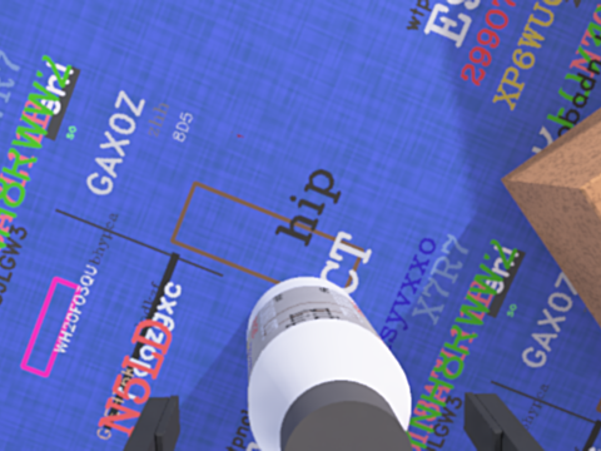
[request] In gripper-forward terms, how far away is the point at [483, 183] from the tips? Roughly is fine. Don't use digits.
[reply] Nine centimetres
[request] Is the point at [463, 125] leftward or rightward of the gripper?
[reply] Right
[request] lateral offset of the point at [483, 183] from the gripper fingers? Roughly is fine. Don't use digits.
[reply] Right seven centimetres
